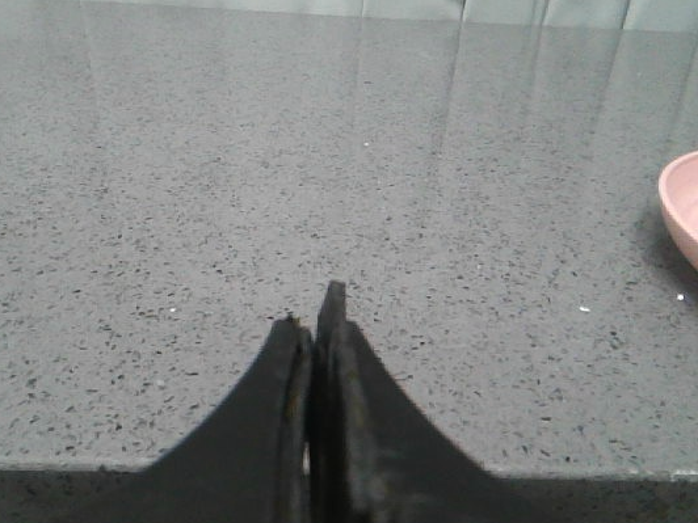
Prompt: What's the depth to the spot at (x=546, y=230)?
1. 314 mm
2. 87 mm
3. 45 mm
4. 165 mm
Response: 1

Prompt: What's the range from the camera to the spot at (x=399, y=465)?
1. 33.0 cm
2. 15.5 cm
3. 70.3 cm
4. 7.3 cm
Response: 4

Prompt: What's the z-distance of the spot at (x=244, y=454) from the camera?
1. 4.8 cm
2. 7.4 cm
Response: 2

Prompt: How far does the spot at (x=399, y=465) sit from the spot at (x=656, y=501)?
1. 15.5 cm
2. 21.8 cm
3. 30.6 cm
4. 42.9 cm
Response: 1

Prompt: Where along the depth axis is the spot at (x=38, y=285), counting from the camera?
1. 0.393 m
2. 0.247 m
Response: 2

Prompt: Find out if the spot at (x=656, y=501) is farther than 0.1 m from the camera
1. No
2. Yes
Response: 2

